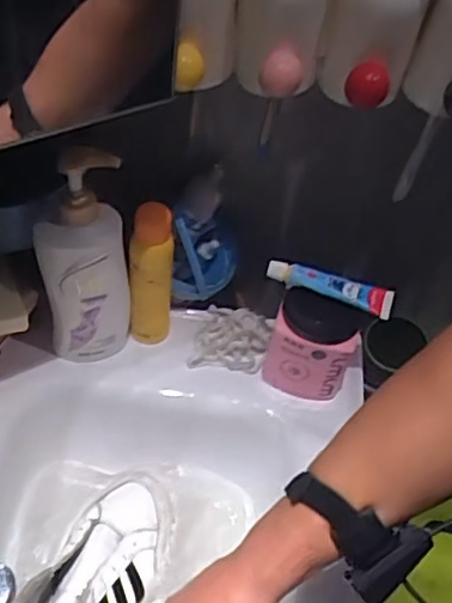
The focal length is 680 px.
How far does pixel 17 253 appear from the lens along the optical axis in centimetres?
71.2

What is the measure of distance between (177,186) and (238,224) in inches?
3.87

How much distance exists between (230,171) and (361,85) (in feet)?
0.767

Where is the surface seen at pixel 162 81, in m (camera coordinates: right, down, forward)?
(-0.077, -0.252, 0.831)

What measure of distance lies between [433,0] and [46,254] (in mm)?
382

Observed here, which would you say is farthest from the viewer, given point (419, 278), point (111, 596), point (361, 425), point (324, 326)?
point (419, 278)

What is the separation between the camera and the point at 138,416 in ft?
2.477

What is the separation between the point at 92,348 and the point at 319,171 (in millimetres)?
335

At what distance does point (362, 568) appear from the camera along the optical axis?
1.629ft

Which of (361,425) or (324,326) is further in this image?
(324,326)

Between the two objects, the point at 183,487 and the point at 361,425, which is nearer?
the point at 361,425

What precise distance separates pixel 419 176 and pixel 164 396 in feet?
1.152

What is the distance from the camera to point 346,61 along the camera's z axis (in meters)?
0.578

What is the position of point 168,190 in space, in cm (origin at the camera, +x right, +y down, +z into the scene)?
(-6.5, -12.0, 77.3)

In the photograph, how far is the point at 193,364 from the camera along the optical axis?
758 mm

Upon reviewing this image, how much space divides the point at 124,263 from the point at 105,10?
0.272 m

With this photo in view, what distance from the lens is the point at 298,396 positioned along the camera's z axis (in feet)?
2.461

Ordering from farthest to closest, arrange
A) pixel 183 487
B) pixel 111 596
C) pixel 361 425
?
pixel 183 487 → pixel 111 596 → pixel 361 425

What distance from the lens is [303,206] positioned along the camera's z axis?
848 mm

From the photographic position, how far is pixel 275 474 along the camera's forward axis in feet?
2.499

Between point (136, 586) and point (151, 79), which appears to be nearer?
point (136, 586)

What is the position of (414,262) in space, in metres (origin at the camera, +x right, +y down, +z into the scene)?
(0.241, -0.046, 0.910)

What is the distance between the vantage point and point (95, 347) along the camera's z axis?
2.401 ft
